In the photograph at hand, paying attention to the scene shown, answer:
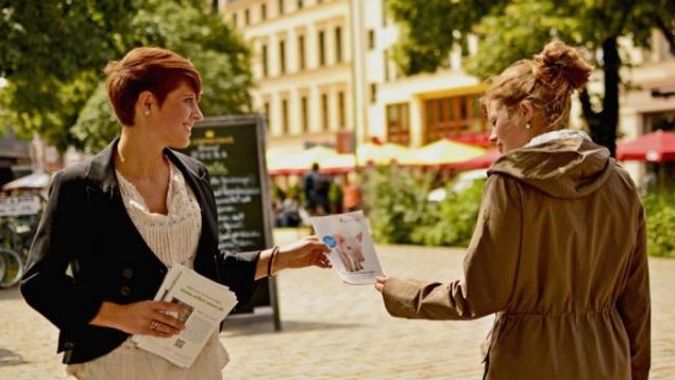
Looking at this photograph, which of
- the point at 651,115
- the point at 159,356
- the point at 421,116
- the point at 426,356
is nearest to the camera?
the point at 159,356

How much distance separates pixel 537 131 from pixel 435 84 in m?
55.4

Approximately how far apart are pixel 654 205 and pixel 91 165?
1907cm

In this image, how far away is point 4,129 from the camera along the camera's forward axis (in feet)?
133

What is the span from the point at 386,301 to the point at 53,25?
1699cm

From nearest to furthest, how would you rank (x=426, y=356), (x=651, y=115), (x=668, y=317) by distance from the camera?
1. (x=426, y=356)
2. (x=668, y=317)
3. (x=651, y=115)

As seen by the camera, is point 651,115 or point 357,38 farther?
point 357,38

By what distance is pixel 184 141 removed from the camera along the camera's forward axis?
343cm

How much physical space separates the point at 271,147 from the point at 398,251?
51270 millimetres

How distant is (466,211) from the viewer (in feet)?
80.1

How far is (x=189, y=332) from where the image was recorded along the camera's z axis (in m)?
3.30

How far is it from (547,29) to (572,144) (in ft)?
65.4

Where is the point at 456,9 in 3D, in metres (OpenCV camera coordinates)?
(2.54, -3.86, 25.97)

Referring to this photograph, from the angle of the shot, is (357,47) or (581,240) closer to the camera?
(581,240)

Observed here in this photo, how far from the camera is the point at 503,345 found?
3.48m

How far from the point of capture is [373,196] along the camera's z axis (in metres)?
26.3

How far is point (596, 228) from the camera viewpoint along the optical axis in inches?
137

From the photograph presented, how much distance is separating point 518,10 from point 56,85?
9.12m

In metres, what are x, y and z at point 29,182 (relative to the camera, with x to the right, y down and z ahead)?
(-8.07, -0.19, 31.86)

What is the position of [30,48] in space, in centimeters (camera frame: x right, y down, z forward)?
(-489, -225, 1938)

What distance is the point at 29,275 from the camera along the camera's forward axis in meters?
3.17

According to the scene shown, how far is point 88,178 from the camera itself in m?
3.26
